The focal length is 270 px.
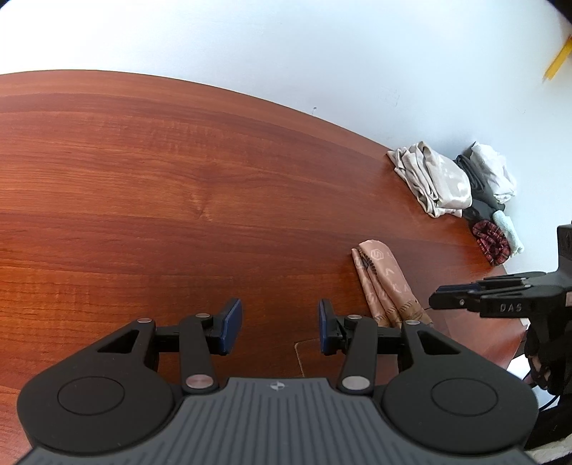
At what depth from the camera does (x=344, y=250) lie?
1.137ft

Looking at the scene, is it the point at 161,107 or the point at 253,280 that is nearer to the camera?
the point at 253,280

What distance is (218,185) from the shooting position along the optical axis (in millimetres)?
309

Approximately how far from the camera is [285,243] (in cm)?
30.5

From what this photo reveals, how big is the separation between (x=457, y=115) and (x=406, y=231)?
0.553 meters

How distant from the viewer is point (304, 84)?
510mm

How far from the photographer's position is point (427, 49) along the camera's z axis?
0.456m

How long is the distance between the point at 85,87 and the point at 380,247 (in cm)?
53.0

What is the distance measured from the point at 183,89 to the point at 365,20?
1.317 ft

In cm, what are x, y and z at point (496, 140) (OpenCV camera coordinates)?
(92.6, -42.5, 79.6)

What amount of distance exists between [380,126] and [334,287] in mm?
559

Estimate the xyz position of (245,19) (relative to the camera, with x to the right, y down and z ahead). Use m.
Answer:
(-0.066, -0.404, 0.357)

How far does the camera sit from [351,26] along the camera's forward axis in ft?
1.318

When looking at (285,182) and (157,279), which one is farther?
(285,182)

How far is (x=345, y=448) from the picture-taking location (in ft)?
0.125

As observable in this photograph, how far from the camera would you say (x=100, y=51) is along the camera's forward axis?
1.015 ft

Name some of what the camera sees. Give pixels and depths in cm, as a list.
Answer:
- beige clothes [432, 179]: 57.5 cm
- counter [179, 186]: 28.1 cm

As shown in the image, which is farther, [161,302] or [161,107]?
[161,107]
